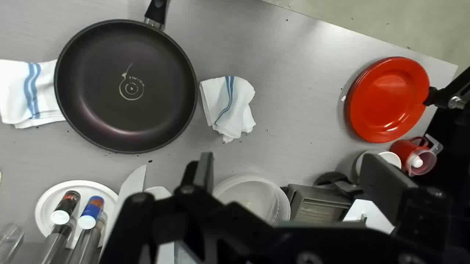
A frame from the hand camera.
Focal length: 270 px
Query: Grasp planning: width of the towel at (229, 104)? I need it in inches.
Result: Best guess: 5 in.
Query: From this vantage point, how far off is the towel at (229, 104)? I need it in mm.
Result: I'd estimate 699 mm.
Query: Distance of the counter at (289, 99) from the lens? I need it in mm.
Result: The counter at (289, 99) sits about 753 mm away.
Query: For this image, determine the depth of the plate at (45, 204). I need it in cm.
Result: Maybe 72 cm.
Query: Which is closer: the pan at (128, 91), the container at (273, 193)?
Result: the pan
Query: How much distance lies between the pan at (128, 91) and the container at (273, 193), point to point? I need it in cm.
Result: Looks like 49 cm.
